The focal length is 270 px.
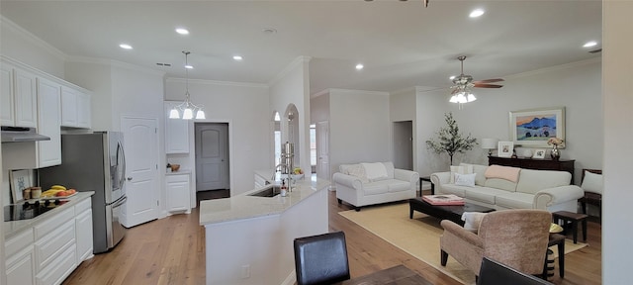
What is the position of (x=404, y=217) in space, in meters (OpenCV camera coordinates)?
(1.62, 1.38, 5.01)

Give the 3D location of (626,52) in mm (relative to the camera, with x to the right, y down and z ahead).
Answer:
(1507, -435, 1317)

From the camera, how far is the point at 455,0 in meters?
2.56

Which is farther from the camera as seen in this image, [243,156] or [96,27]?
[243,156]

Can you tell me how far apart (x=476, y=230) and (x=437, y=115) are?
5.27 meters

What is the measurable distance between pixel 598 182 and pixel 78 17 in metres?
7.61

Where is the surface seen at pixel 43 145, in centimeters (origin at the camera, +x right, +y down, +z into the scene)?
(-303, 4, 300)

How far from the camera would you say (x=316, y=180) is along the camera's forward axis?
4.00 metres

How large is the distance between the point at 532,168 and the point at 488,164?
1135 mm

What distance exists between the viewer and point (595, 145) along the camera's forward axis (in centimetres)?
484

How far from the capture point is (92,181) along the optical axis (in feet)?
11.7

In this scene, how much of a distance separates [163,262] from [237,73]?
3439 millimetres

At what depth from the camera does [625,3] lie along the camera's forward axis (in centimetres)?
130

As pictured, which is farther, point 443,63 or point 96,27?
point 443,63

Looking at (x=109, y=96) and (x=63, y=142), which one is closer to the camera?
(x=63, y=142)

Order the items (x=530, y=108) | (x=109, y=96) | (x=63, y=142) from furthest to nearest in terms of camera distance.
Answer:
(x=530, y=108)
(x=109, y=96)
(x=63, y=142)

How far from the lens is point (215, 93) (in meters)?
5.99

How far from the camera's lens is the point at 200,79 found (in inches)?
227

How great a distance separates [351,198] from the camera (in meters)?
5.60

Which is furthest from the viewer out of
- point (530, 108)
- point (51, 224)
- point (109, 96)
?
point (530, 108)

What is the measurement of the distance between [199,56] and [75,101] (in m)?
1.76

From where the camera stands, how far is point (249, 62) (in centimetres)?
455

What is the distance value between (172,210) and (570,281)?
5.97 m
